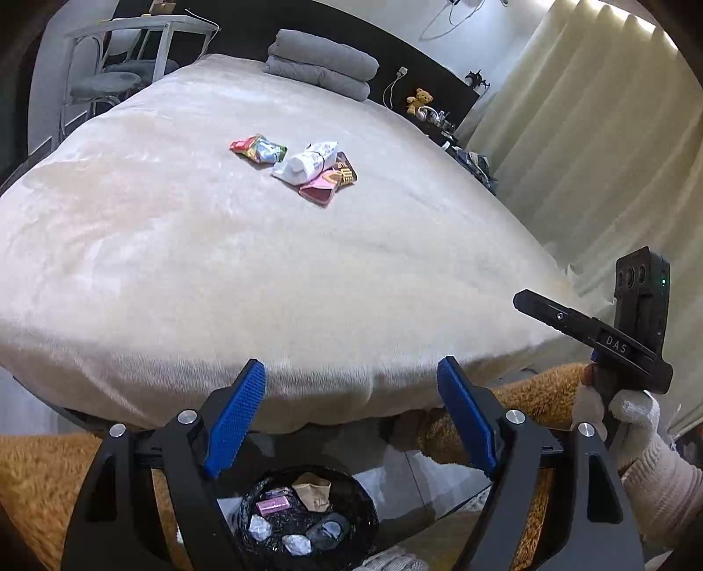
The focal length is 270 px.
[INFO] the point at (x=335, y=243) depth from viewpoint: 277 mm.
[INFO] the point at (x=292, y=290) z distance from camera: 213 mm.
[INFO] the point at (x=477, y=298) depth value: 365 mm.
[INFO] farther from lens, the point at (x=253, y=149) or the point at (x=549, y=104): The point at (x=549, y=104).
